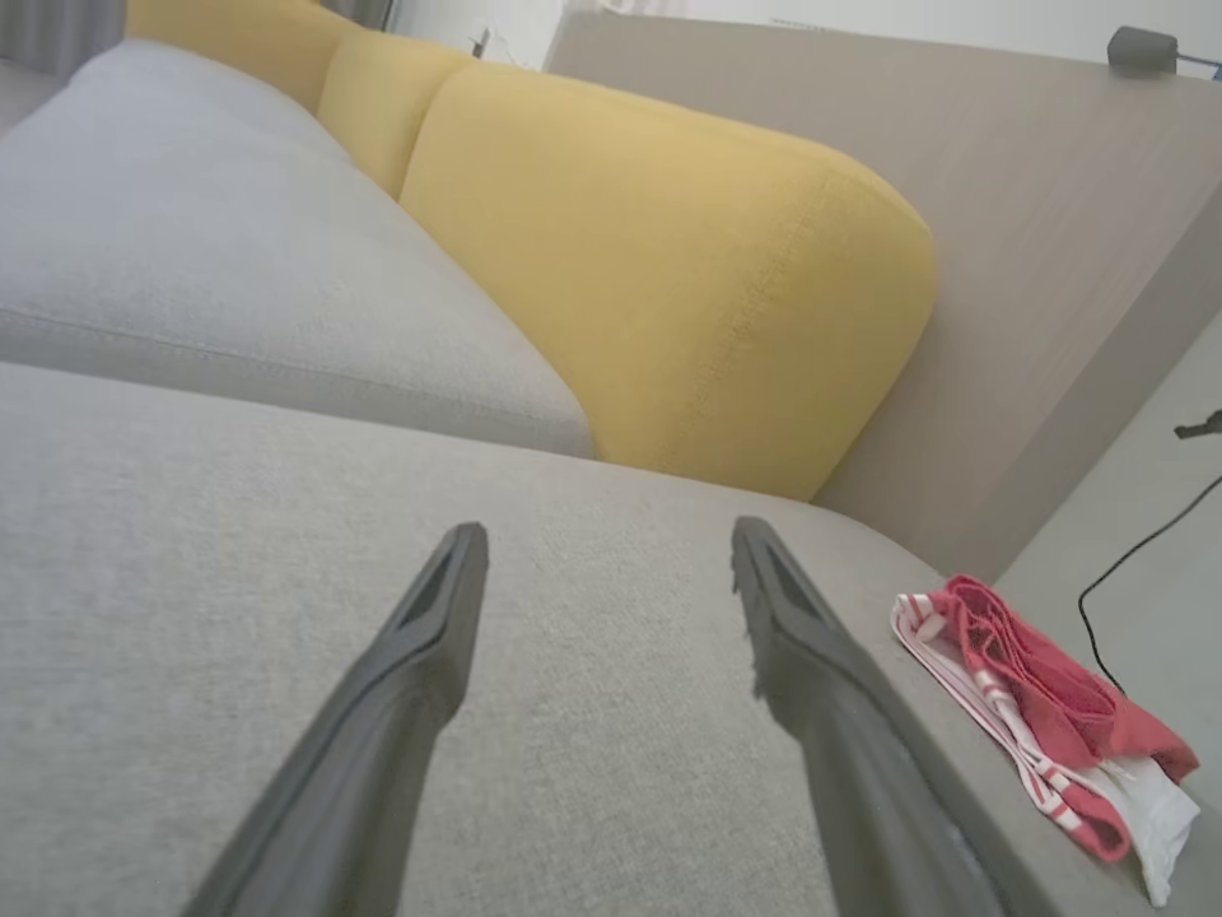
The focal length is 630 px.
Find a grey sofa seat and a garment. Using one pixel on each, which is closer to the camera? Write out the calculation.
Grey sofa seat: pixel (166, 243), depth ≈ 46.5 cm
Garment: pixel (1088, 724), depth ≈ 31.6 cm
Compare the depths: 31.6 < 46.5
Closer to the camera: garment
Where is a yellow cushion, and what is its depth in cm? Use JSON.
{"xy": [698, 252], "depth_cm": 63.1}
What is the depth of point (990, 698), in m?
0.34
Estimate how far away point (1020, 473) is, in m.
0.70
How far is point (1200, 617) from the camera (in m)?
0.74
